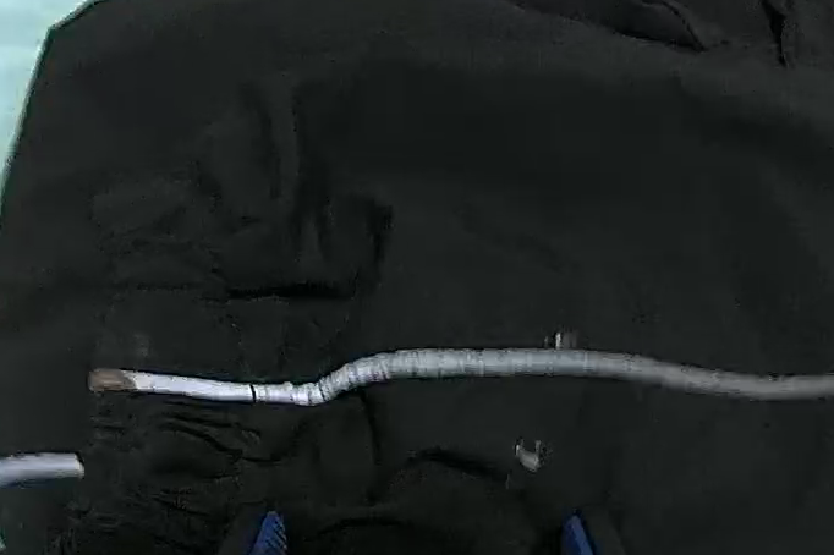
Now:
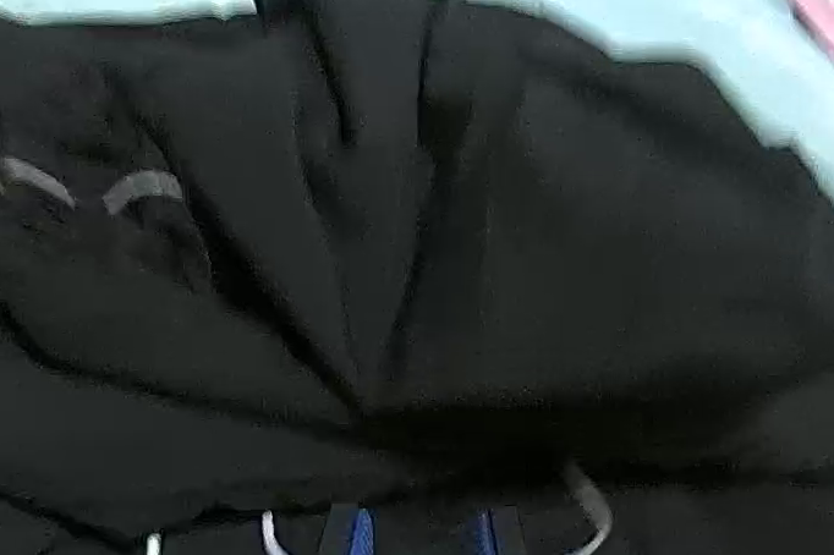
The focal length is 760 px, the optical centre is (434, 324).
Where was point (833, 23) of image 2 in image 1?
out of view
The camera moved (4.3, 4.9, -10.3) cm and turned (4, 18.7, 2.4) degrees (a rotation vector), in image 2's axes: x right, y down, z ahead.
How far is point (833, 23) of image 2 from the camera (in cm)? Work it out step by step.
Match in image 1: out of view, so can't triangulate
Depth ~ 79.0 cm
